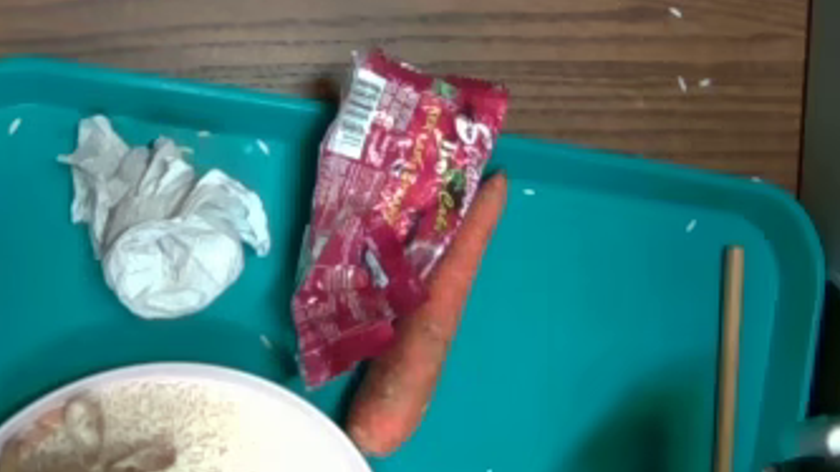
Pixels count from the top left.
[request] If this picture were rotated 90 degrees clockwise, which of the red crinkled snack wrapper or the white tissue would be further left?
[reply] The white tissue.
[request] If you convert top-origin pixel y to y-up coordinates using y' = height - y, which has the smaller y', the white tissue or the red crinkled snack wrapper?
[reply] The white tissue.
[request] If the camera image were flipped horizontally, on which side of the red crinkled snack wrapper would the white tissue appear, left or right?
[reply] Right.
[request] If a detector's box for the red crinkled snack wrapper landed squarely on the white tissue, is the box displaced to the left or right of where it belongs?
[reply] Left.
